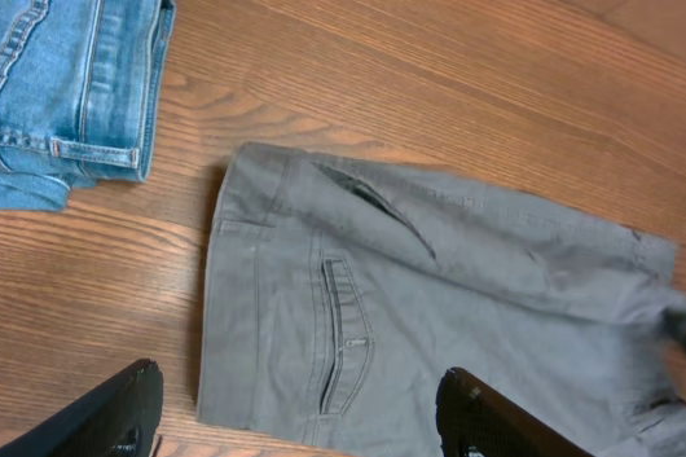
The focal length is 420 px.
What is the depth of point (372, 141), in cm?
39.9
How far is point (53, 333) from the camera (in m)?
0.296
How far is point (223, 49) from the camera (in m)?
0.362
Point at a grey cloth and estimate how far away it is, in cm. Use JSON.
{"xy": [398, 272], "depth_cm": 37.2}
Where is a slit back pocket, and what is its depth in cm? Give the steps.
Position in the image: (351, 342)
Edge pixels: (345, 408), (347, 264)
Size in pixels = √((347 - 345)² + (408 - 264)²) = 144 px
Real size ≈ 11.7 cm
Distance = focal length × real size / size in pixels = 420 × 11.7 / 144 = 34.1 cm
